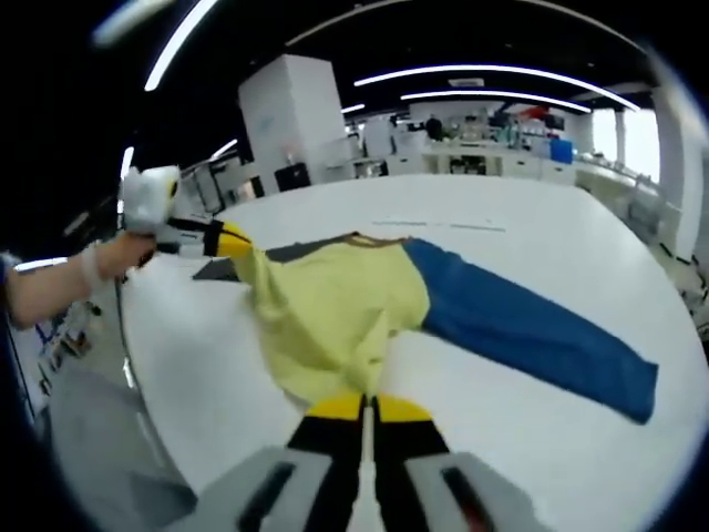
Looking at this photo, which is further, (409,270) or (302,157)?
(302,157)

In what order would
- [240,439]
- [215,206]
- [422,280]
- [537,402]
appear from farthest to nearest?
[215,206]
[422,280]
[240,439]
[537,402]

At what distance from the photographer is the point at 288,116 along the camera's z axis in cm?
203.9

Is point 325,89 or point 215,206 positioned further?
point 215,206

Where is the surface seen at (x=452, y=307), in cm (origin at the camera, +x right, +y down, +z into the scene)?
(10.2, 2.6, 25.9)

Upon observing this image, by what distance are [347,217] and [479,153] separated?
2096 mm

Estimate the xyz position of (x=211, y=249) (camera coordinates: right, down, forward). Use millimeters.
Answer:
(-192, -44, 242)

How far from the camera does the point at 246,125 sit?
7.625 ft

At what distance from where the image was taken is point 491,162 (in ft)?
11.434

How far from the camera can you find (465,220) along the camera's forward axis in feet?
1.541

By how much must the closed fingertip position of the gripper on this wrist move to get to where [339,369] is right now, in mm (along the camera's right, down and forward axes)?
(-33, 16, 60)

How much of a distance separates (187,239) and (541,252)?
0.533m

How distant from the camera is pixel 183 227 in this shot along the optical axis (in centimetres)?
22.7

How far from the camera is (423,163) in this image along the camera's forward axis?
202.1 centimetres

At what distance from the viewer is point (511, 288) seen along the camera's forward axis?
0.866 feet

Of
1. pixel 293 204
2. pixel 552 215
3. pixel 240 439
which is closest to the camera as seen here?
pixel 240 439

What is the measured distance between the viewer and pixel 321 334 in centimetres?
21.1

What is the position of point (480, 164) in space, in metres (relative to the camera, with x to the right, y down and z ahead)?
(2.248, -2.354, 3.716)

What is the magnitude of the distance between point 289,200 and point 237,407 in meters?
1.025

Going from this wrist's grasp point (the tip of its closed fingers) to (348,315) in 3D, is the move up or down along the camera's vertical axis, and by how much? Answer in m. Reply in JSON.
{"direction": "up", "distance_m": 0.023}

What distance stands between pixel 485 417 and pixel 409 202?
1.942ft

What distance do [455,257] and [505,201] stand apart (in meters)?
0.375

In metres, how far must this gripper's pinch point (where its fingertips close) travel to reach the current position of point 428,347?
0.112

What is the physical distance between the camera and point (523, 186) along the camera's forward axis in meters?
0.652

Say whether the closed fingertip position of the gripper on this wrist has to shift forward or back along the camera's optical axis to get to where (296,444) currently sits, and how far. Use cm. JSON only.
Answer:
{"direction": "back", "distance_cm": 6.4}

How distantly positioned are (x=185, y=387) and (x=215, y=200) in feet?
20.727

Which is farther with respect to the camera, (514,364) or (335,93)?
(335,93)
